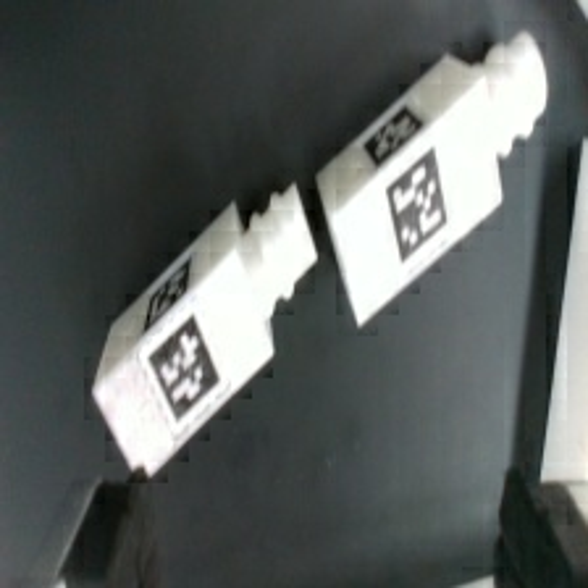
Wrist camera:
distance from camera to pixel (261,423): 20.8 cm
camera distance pixel (90,476) minus pixel (216,30): 3.8 cm
range to pixel (418,284): 20.3 cm
further back: pixel (326,521) or pixel (74,463): pixel (326,521)
pixel (43,287) camera range: 17.6 cm
